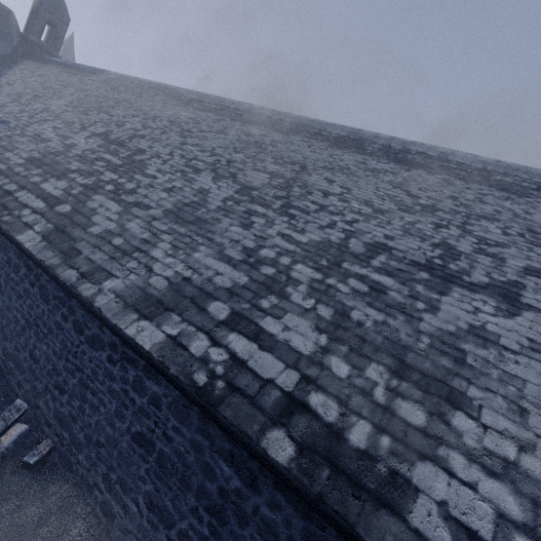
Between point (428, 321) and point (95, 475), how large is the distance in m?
5.24

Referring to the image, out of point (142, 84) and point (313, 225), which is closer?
point (313, 225)

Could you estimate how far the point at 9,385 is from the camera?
5.55 m

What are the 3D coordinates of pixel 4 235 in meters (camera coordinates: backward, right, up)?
(-5.79, -5.18, 0.69)

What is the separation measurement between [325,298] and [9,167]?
867cm

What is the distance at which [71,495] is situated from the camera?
460 cm

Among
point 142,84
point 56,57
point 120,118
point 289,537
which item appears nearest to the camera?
point 289,537

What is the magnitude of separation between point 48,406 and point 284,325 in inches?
165

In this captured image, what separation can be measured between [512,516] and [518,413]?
3.48 feet

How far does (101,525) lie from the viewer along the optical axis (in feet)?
13.3

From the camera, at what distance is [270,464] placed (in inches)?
125

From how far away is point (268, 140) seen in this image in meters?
9.71

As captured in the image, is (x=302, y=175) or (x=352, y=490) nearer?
(x=352, y=490)

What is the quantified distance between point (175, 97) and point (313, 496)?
14252 millimetres

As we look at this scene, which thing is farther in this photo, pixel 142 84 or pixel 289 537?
pixel 142 84

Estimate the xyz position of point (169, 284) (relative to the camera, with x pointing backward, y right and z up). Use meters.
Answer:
(-4.87, -1.61, -0.21)

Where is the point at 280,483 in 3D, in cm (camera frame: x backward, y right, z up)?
(-333, 9, -223)

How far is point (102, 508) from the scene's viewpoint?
4319mm

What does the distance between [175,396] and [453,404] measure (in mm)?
3291

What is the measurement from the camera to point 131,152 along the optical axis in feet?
28.0

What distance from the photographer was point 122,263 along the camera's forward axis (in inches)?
204

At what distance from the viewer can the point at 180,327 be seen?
4292 mm

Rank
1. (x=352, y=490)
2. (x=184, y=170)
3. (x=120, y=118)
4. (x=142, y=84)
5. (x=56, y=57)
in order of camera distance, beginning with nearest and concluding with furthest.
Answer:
(x=352, y=490), (x=184, y=170), (x=120, y=118), (x=142, y=84), (x=56, y=57)
